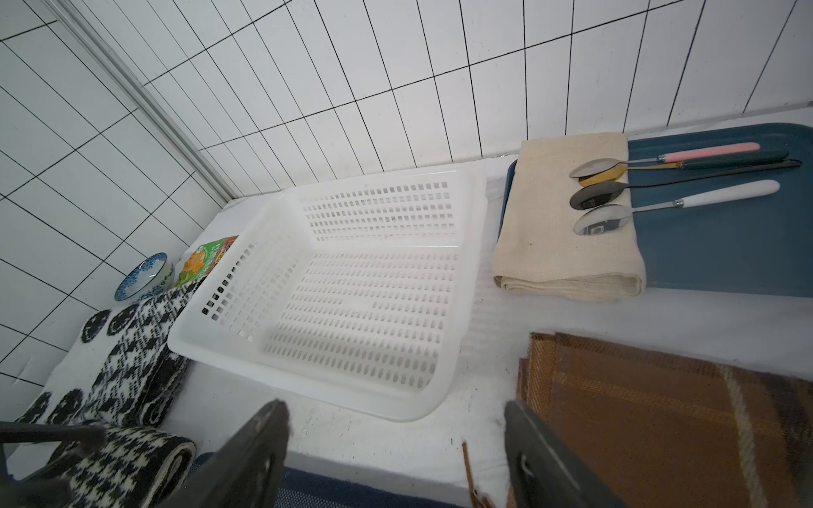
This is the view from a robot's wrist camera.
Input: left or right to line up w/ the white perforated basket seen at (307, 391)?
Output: Left
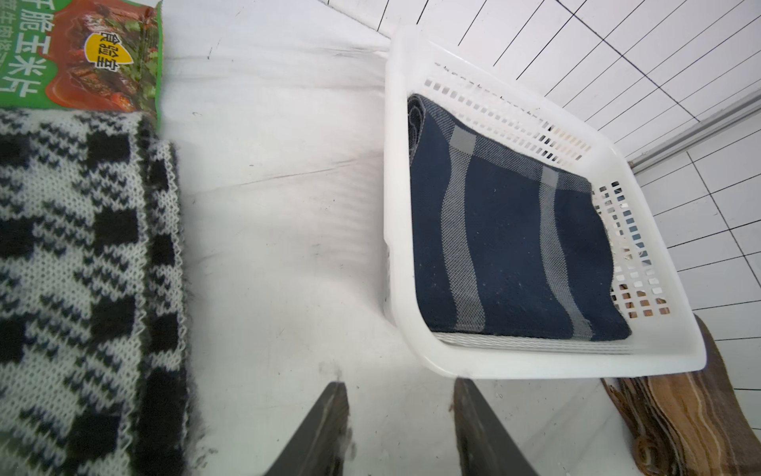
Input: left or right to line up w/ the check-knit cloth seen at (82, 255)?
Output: Left
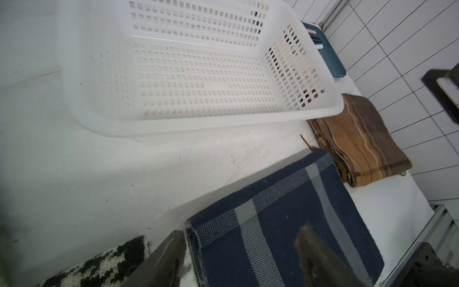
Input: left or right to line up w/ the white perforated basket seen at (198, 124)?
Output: Left
